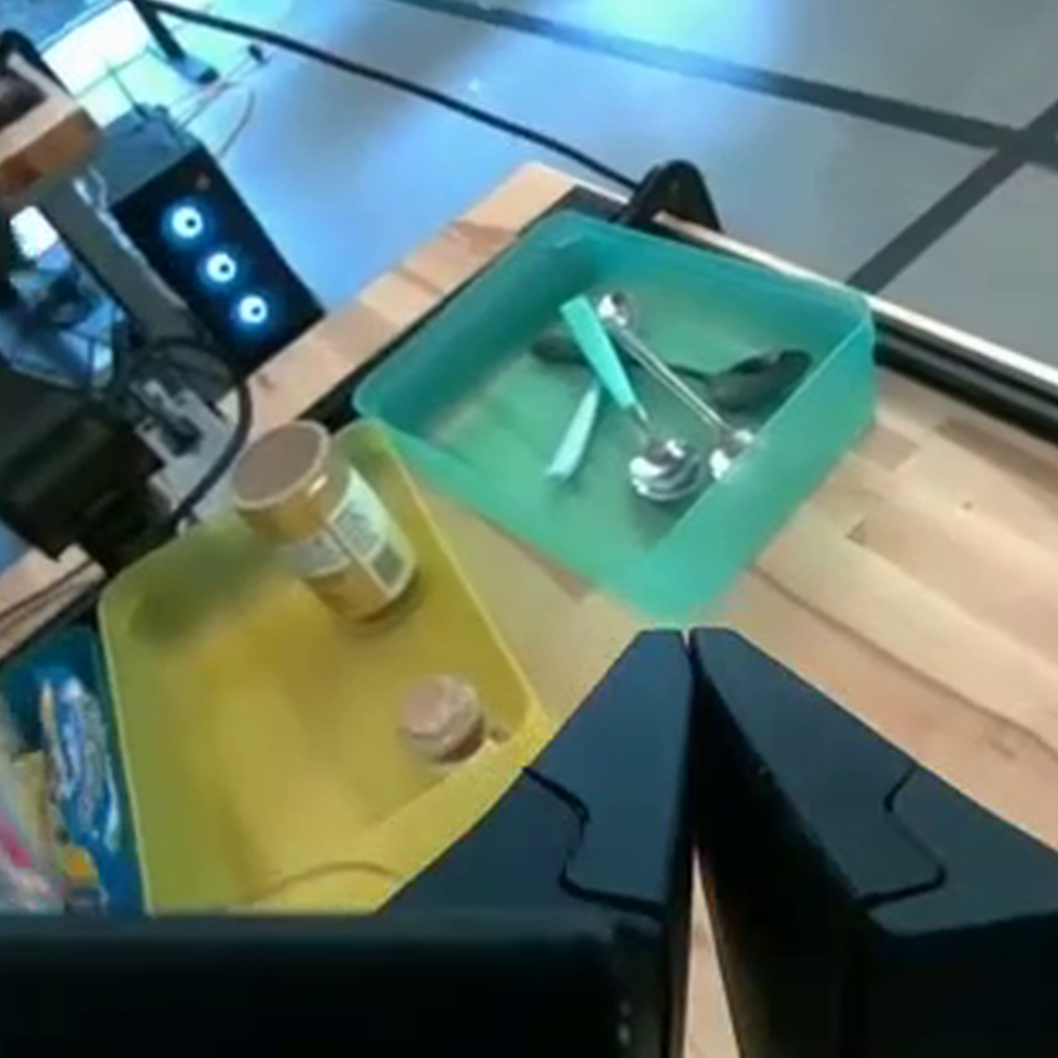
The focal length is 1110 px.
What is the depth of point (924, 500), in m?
0.531
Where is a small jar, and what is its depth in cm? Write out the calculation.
Location: (310, 506)
Edge pixels: (258, 442), (390, 609)
Apparent span = √((390 - 258)² + (609 - 442)²) = 213 px
Actual span ≈ 11.2 cm
Depth = focal length · actual span / apparent span = 1110 · 11.2 / 213 = 58.4 cm
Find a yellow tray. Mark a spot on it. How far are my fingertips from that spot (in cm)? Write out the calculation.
Where the fingertips would meet: at (709, 687), depth ≈ 10.9 cm
Yellow tray: at (293, 812), depth ≈ 54.9 cm
Ahead = object depth - fingertip depth = 54.9 - 10.9 = 44.0 cm
Right of the fingertips ≈ -16.4 cm
Down from the fingertips ≈ 13.7 cm
Distance = √(ahead² + right² + down²) = √(44.0² + (-16.4)² + 13.7²) = 48.9 cm
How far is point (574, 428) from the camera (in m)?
0.639
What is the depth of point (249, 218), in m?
2.303
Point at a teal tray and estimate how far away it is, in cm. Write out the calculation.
Location: (466, 401)
Edge pixels: (531, 542), (707, 252)
Apparent span = √((707 - 531)² + (542 - 252)²) = 339 px
Actual span ≈ 19.7 cm
Depth = focal length · actual span / apparent span = 1110 · 19.7 / 339 = 64.5 cm
